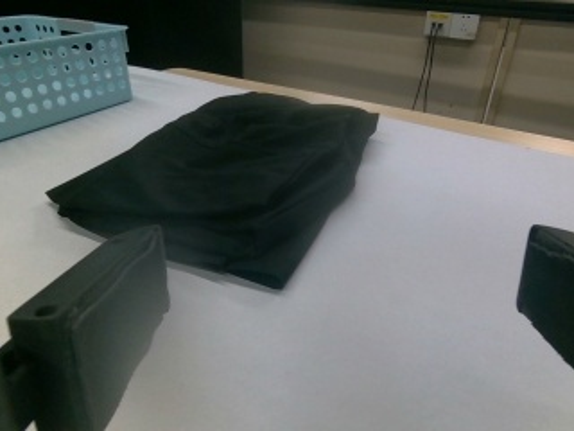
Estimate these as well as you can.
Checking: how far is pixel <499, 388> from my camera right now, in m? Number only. 0.161
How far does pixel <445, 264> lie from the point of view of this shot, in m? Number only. 0.227
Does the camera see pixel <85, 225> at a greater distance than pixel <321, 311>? Yes
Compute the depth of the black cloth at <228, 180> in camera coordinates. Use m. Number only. 0.269
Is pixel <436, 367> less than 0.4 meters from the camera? Yes
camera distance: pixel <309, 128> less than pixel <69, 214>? No
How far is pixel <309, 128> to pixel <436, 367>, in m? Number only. 0.214
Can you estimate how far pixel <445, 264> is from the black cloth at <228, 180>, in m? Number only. 0.150
